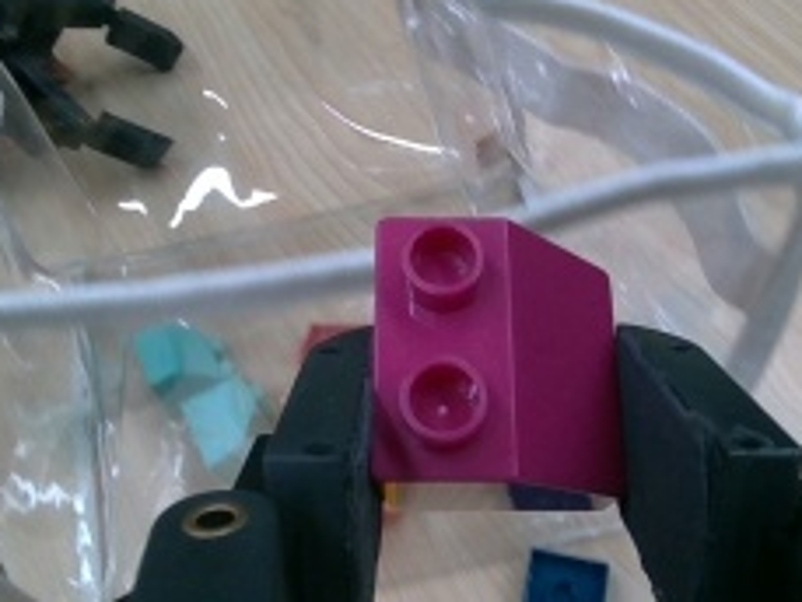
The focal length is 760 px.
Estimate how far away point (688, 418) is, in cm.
7.9
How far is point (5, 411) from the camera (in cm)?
35.5
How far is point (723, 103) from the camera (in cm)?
17.4
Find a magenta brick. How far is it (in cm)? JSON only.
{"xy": [495, 386], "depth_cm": 8.5}
